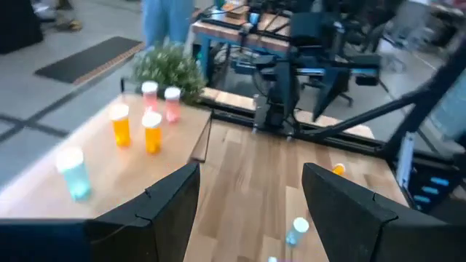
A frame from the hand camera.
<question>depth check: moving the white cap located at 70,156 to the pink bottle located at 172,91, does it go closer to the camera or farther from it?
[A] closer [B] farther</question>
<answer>[B] farther</answer>
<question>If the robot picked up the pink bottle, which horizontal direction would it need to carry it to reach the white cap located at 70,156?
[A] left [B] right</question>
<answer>[A] left</answer>
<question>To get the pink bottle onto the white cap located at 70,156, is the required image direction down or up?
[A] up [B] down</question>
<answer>[B] down</answer>
